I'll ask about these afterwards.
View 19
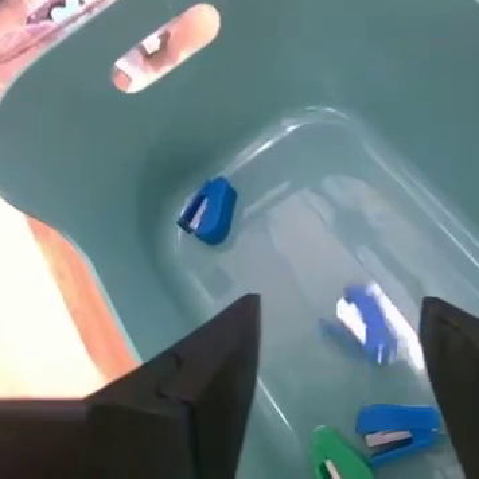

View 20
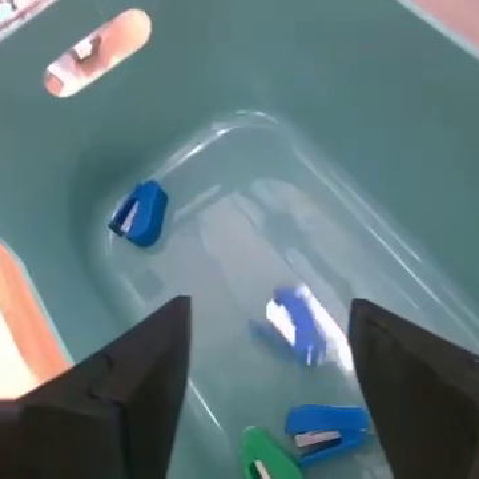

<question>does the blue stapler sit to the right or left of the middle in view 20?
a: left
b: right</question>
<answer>b</answer>
